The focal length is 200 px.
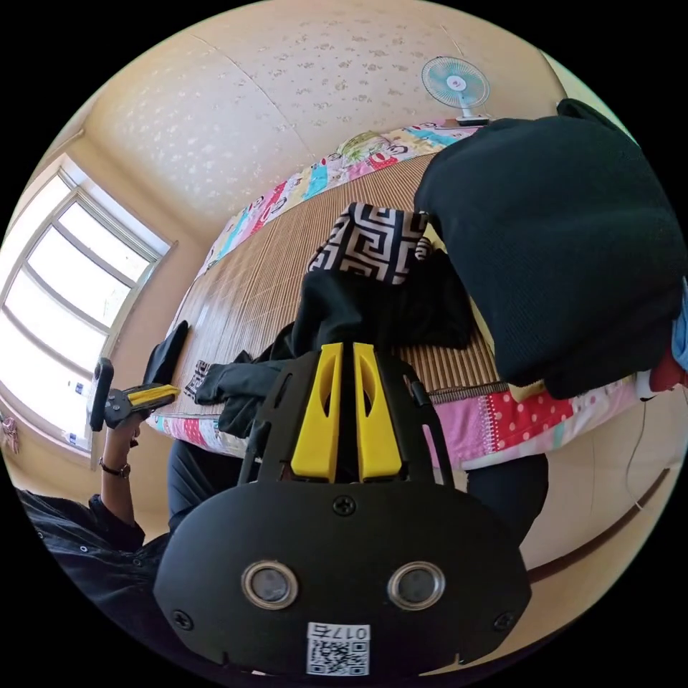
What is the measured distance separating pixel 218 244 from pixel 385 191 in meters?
1.376

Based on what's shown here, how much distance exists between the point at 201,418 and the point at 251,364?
289 mm

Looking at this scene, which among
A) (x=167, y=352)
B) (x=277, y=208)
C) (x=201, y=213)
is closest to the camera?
(x=167, y=352)

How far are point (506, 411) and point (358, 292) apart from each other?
9.22 inches

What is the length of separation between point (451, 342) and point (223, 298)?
30.84 inches

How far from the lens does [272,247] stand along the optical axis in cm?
67.0

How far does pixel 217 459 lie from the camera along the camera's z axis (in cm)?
52.9

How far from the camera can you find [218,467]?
51.3cm

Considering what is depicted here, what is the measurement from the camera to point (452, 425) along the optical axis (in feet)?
0.698

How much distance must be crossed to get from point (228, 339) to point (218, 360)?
0.067 metres

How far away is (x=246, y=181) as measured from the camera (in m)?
1.206

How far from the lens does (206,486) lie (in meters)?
0.432

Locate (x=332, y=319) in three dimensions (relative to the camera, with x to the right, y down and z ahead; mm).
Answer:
(-18, -43, 265)

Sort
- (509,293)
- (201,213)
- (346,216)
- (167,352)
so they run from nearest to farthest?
(509,293) → (346,216) → (167,352) → (201,213)

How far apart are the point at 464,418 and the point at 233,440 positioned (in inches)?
17.13

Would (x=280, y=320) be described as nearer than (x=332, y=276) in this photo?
No

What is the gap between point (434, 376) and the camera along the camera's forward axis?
241 mm

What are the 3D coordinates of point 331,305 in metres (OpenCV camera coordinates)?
(-0.019, -0.060, 0.259)

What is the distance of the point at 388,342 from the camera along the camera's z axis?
251 mm

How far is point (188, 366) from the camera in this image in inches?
24.19

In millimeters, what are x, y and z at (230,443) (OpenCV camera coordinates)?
(-261, 210, 385)

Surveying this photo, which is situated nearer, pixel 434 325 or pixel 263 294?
pixel 434 325
